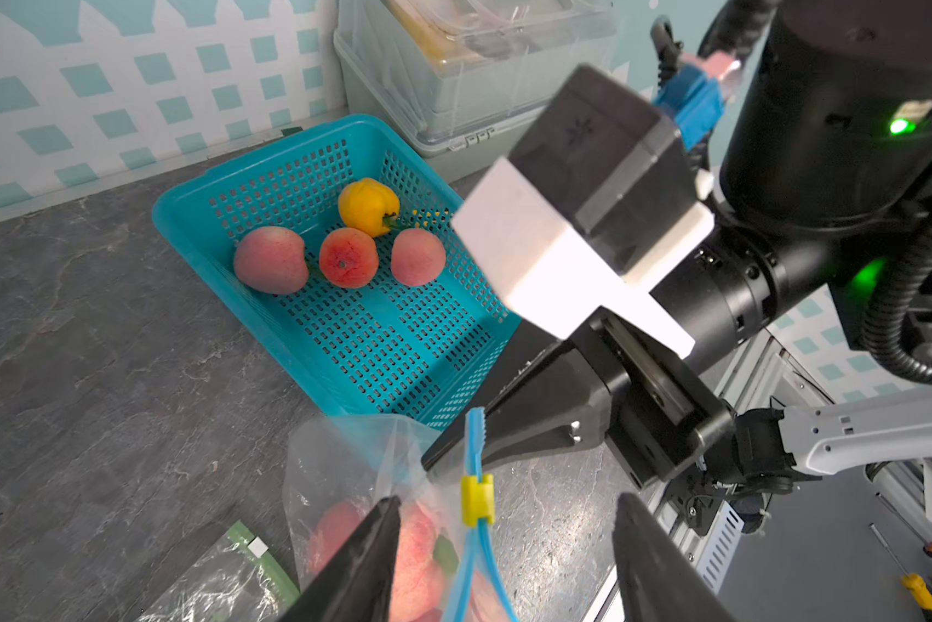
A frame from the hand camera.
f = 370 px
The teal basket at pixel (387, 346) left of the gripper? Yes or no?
Yes

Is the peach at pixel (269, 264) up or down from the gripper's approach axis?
For pointing at the peach at pixel (269, 264), the required vertical shift in the tool frame is down.

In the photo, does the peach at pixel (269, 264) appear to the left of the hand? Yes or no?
Yes

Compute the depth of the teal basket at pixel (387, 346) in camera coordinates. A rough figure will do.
I'd estimate 465 millimeters.

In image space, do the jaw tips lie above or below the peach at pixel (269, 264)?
The jaw tips appear below the peach at pixel (269, 264) in the photo.

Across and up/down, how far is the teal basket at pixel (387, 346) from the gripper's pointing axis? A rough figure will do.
Move the gripper 150 millimeters left and 160 millimeters down.

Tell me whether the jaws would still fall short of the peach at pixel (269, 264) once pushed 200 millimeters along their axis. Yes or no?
Yes

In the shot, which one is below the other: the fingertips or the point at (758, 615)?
The point at (758, 615) appears below the fingertips in the shot.

